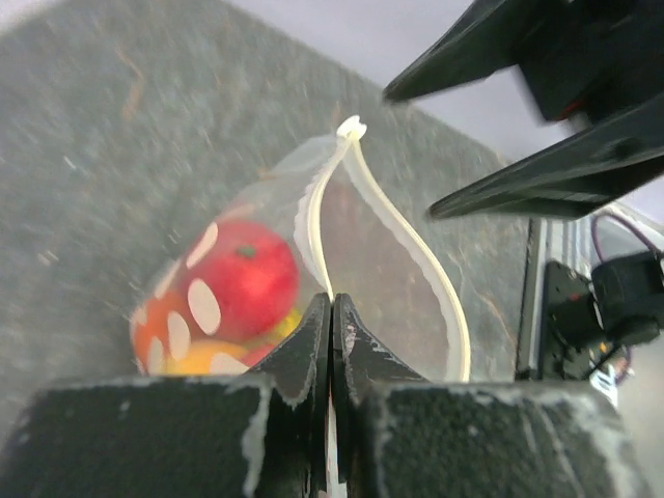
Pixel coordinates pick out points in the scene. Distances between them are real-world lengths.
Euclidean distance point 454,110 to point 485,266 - 273 millimetres
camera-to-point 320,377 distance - 77 millimetres
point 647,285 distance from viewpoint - 405 millimetres
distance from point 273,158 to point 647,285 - 432 millimetres
